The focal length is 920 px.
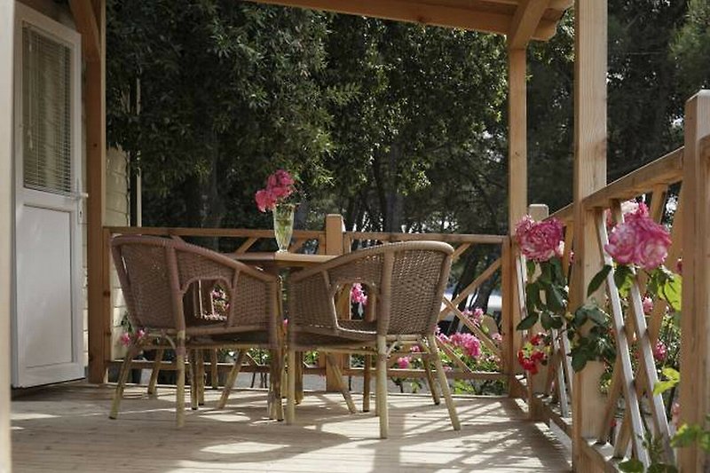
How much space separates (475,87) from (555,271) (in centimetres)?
701

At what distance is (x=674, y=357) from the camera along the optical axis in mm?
3607

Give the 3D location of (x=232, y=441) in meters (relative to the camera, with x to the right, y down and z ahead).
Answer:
(-0.49, 0.82, 3.71)

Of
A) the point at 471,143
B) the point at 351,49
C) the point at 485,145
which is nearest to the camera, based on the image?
the point at 351,49

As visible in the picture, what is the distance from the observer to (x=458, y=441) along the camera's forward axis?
12.5ft

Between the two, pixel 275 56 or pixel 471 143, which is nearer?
pixel 275 56

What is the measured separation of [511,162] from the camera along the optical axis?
5230 mm

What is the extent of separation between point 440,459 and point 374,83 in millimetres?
6315

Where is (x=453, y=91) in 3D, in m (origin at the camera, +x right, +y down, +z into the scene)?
(1.09, -1.60, 10.20)

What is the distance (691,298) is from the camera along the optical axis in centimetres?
197

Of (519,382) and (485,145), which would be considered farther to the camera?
(485,145)

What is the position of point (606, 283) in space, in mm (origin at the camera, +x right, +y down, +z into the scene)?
(776, 145, 2848)

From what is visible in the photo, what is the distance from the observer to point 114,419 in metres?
4.18

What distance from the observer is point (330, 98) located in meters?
8.40

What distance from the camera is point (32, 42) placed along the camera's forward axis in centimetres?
512

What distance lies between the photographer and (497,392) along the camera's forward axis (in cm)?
667

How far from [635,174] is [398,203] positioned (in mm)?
12171

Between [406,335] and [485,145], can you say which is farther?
[485,145]

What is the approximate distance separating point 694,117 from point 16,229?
375 centimetres

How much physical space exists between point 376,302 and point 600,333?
1.60 m

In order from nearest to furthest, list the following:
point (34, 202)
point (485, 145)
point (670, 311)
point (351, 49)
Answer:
1. point (670, 311)
2. point (34, 202)
3. point (351, 49)
4. point (485, 145)

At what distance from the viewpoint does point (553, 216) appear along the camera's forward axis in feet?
13.9

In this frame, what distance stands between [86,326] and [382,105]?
4692 mm
